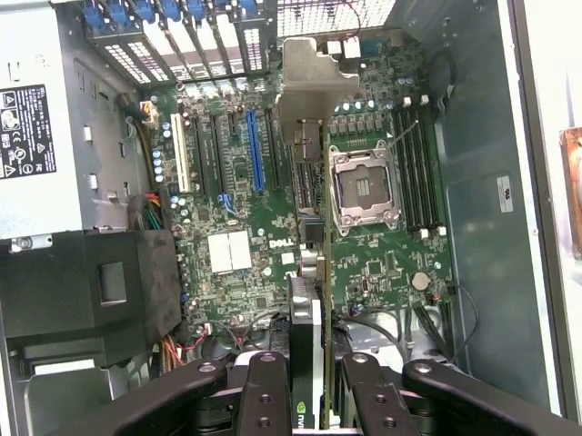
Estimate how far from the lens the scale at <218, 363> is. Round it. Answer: I don't see a scale.
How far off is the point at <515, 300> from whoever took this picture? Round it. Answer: Close to 29 cm.
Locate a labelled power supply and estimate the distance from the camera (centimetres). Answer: <65, 182>, 26 cm
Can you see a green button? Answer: No.
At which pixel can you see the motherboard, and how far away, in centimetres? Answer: <236, 182>, 40 cm
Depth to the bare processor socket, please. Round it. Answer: 40 cm, roughly.
